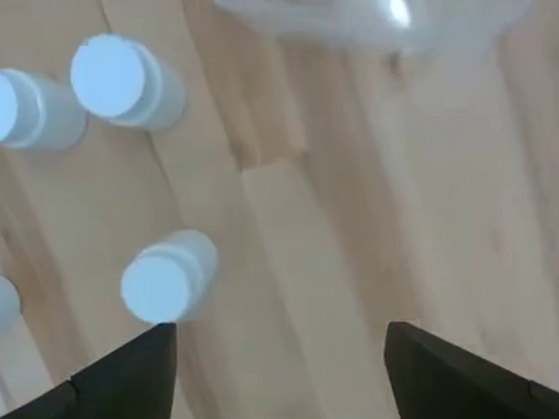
I need the width of the cap located at (109, 72). (Unit: centimeters) 3.4cm.
Give the depth of the cap located at (109, 72) relative to the camera. (Unit: centimeters) 20.9cm.
